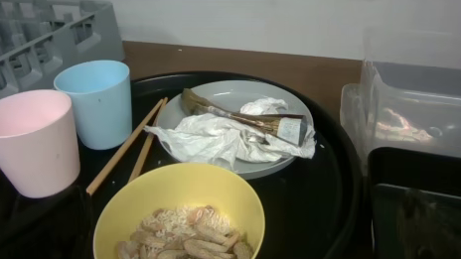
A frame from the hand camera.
- Would cropping away the right half of the photo leave the blue cup in it?
= yes
- Holding the blue cup still, which way must the gripper be shifted, left or right as the camera sees it, to end up at the blue cup?
= left
